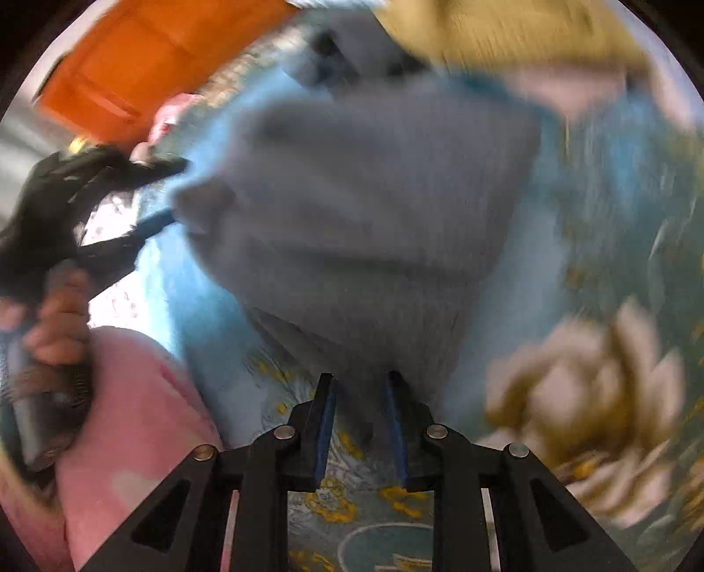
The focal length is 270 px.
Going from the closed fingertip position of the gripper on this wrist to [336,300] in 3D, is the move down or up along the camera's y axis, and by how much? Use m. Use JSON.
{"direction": "up", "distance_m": 0.041}

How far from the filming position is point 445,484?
5.6 centimetres

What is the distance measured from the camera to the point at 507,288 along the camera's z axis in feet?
0.44

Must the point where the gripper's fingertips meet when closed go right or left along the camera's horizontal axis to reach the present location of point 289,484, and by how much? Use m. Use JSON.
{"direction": "left", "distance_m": 0.021}

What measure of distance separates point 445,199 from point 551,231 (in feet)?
0.24

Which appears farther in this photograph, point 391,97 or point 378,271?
point 391,97

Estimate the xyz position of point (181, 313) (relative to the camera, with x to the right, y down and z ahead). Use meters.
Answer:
(-0.189, 0.006, 0.248)

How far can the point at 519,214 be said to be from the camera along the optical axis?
0.457 ft

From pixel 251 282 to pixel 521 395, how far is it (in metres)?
0.20

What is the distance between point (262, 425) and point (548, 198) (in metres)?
0.25

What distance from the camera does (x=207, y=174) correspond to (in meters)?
0.31

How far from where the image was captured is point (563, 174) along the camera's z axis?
0.424 ft

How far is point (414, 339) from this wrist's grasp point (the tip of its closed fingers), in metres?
0.04

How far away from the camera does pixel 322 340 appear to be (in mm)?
171

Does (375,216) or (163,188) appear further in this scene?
(163,188)

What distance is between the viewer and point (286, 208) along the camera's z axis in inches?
7.69

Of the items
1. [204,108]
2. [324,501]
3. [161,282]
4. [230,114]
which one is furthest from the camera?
[204,108]

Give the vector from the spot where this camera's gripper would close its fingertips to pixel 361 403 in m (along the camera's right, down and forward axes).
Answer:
(0.002, 0.019, 0.023)

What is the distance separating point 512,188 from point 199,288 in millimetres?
289

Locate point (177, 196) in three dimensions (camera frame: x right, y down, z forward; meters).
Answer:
(-0.159, -0.099, 0.187)

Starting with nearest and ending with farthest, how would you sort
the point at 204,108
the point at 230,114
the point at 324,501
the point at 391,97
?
the point at 324,501
the point at 391,97
the point at 230,114
the point at 204,108

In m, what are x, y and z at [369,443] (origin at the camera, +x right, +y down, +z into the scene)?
(0.008, 0.079, 0.144)

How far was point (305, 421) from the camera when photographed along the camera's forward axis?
0.292 feet

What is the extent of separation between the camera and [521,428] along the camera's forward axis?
0.373 feet

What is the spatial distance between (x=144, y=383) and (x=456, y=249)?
0.23 meters

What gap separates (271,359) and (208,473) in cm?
13.2
